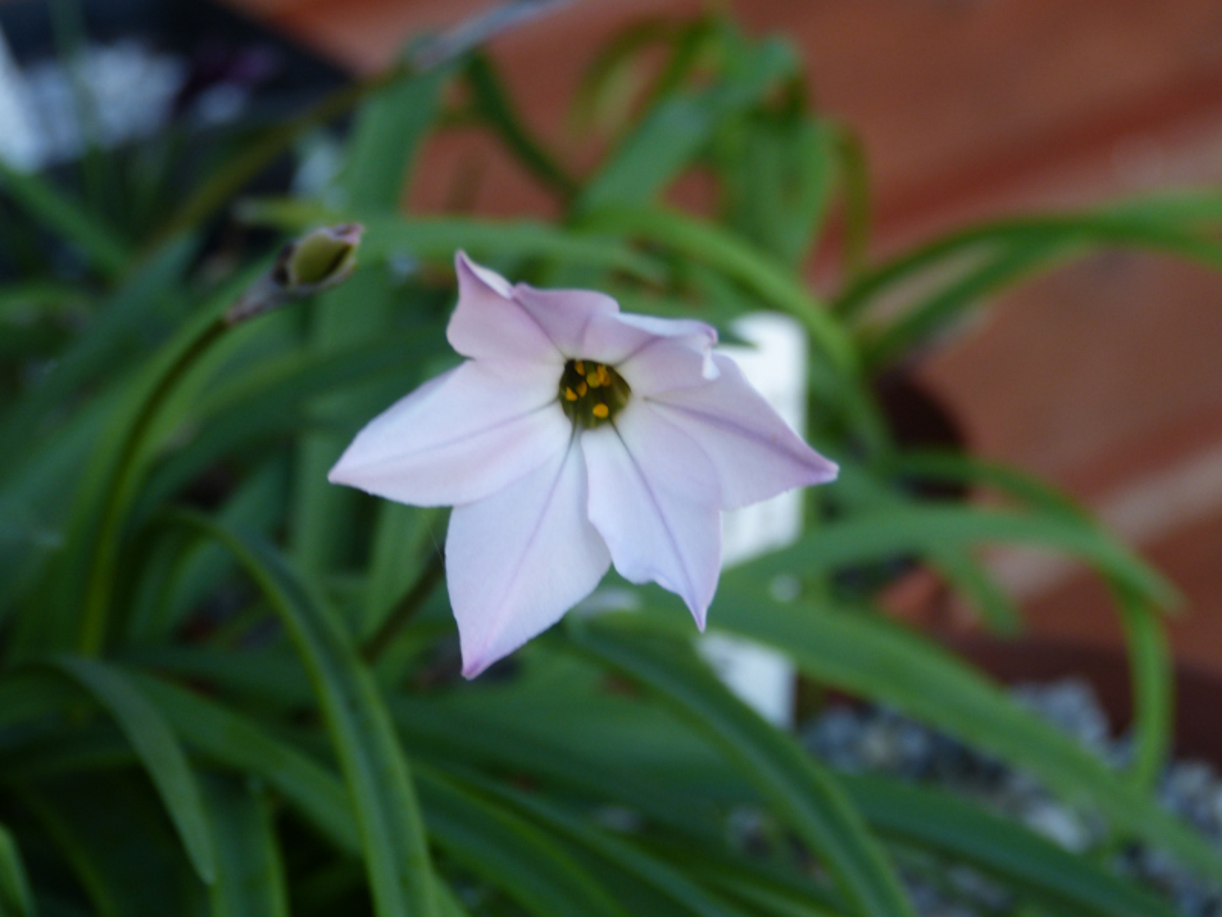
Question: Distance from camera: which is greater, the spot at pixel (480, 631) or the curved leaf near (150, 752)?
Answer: curved leaf near (150, 752)

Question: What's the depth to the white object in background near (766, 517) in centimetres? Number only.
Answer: 24.2

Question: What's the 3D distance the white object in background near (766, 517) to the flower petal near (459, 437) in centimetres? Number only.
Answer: 10.9

